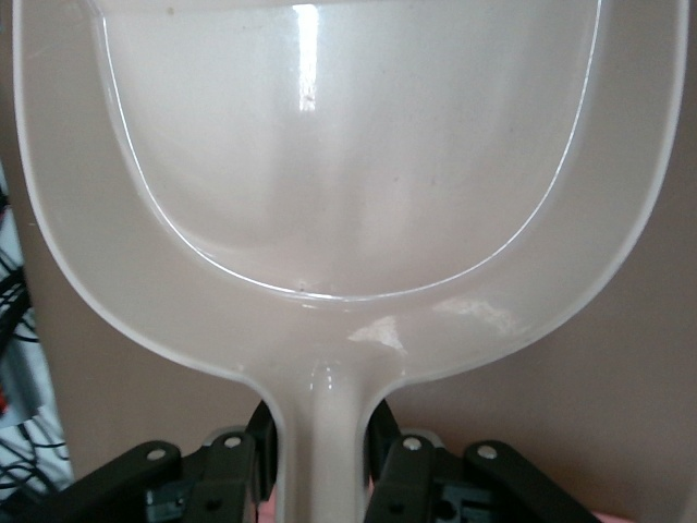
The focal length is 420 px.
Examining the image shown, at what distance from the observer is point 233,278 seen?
185 millimetres

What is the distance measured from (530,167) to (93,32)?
0.181 metres

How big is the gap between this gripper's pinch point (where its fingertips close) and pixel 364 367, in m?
0.034

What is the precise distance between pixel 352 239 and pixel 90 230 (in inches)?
3.94

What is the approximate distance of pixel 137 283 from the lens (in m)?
0.152

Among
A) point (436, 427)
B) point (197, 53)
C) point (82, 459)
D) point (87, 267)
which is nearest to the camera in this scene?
point (87, 267)

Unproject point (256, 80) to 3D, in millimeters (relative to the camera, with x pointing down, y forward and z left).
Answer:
(-76, 171, 39)

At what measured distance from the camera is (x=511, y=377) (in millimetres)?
337

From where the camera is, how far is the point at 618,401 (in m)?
0.324

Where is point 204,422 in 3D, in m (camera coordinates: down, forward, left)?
(0.154, 0.415, 0.146)

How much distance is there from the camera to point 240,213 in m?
0.185

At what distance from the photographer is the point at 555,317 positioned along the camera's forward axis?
14.0 centimetres

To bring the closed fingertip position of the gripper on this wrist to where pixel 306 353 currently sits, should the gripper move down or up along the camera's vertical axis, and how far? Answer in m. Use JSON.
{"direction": "up", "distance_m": 0.030}

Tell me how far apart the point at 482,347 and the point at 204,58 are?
6.09 inches

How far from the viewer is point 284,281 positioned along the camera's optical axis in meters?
0.188

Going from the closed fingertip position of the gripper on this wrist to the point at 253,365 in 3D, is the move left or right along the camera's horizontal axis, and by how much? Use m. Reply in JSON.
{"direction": "left", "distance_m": 0.023}

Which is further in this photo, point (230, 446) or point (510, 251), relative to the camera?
point (510, 251)

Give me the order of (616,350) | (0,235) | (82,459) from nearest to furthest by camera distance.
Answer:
(616,350)
(0,235)
(82,459)

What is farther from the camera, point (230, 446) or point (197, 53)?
point (197, 53)

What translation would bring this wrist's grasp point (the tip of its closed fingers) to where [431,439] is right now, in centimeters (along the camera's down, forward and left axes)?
(9.3, 21.2, -8.2)

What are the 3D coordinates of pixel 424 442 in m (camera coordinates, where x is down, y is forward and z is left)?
(0.050, 0.118, -0.020)

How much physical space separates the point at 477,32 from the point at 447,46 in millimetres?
12

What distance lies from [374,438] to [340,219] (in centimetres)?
9.3

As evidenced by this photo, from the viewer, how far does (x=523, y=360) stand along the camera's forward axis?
0.331 meters

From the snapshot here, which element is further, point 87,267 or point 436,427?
point 436,427

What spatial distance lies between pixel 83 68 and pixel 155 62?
1.03 inches

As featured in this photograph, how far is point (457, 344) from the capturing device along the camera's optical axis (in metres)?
0.151
